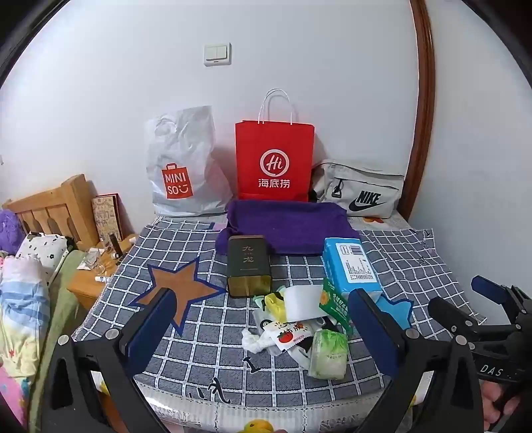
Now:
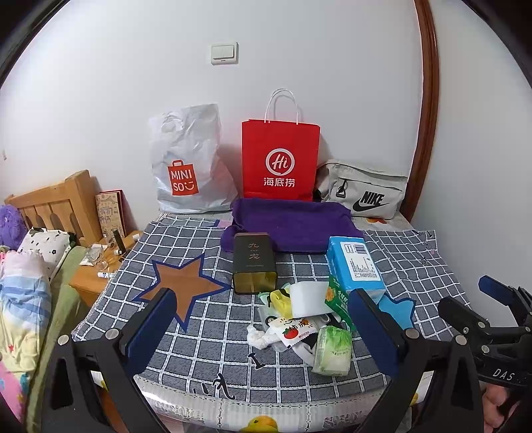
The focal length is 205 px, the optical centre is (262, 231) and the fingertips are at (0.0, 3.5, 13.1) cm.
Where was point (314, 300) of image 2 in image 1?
[308, 304]
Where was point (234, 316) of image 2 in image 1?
[229, 320]
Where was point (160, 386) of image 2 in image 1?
[157, 390]
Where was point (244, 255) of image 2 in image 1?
[238, 259]
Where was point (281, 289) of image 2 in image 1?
[276, 293]
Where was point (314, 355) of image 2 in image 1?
[309, 359]
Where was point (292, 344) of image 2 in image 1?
[287, 348]
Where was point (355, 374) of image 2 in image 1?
[351, 377]
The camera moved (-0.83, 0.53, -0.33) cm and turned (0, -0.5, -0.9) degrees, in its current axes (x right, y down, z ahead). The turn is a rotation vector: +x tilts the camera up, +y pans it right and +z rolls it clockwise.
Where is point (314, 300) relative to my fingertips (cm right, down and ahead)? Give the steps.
Match in image 1: (308, 304)
Lens distortion: small
Without the rotation = (308, 304) rotated by (0, 0.5, 0.9) degrees = (309, 305)
Shift in x = 309 - 314 = -5 px, too small to triangulate
Depth ≈ 27.1 cm
Right of the camera ≈ 7.4 cm
Down from the camera ≈ 9.8 cm
From the fingertips = (right, down, depth) - fingertips = (7.4, 9.8, 27.1) - (0.0, 3.5, 13.1) = (7.4, 6.3, 14.0) cm
Between the fingers? no
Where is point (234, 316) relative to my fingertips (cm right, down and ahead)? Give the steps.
Match in image 1: (229, 320)
Lens distortion: small
Without the rotation = (229, 320) rotated by (0, 0.5, 0.9) degrees = (229, 319)
Shift in x = 229 - 234 = -5 px, too small to triangulate
Depth ≈ 33.2 cm
Right of the camera ≈ -4.8 cm
Down from the camera ≈ 14.9 cm
From the fingertips = (right, down, depth) - fingertips = (-4.8, 14.9, 33.2) - (0.0, 3.5, 13.1) = (-4.8, 11.4, 20.1) cm
Between the fingers? no
